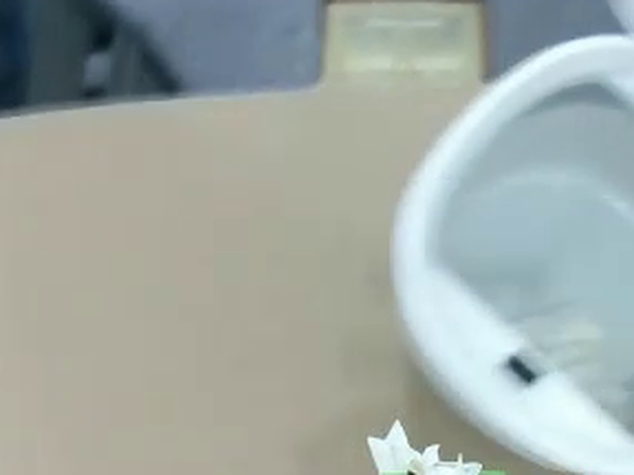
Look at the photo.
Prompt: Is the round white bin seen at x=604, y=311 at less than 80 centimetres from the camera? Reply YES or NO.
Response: YES

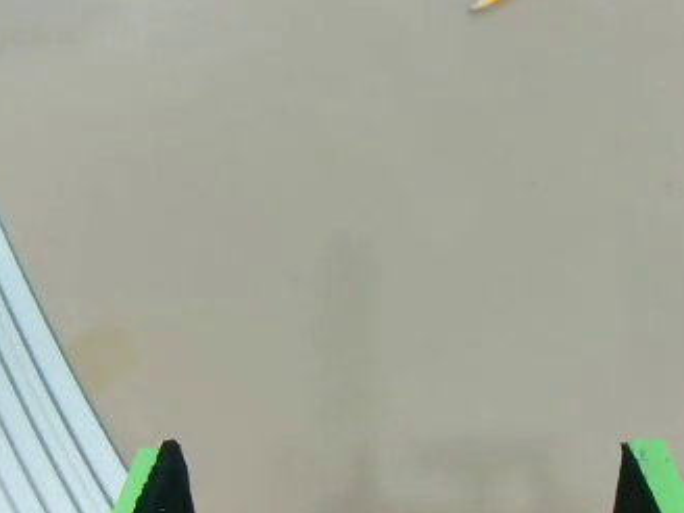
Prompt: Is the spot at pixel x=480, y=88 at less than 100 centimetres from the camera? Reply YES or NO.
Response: YES

